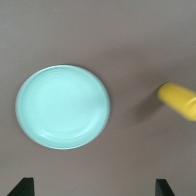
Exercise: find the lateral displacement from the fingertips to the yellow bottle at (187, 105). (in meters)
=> right by 0.159
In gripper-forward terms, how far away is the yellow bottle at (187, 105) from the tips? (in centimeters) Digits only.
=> 23.2
